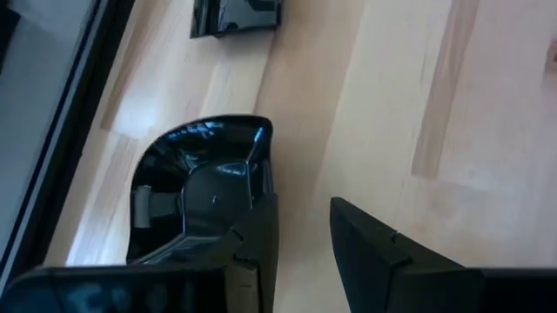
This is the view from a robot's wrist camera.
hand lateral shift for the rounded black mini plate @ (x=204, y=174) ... Left: 5.5 cm
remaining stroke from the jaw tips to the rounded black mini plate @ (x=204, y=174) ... 5.4 cm
